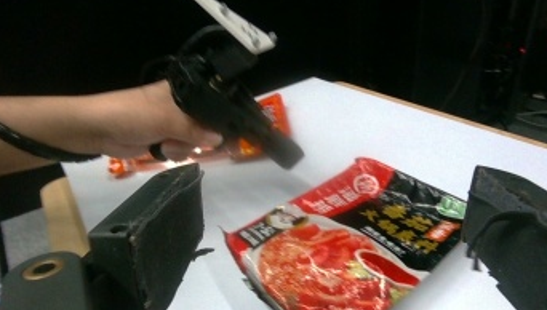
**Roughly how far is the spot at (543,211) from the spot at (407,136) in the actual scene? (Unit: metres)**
0.442m.

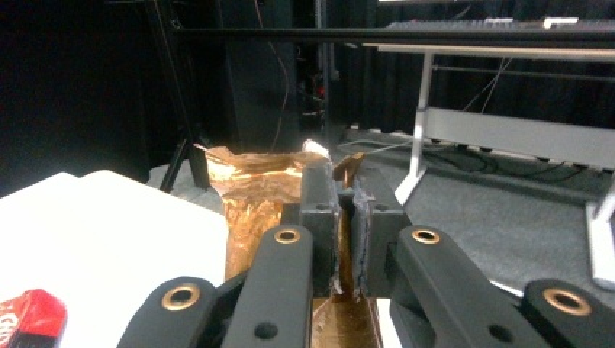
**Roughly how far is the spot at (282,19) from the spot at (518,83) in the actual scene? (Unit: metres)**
1.142m.

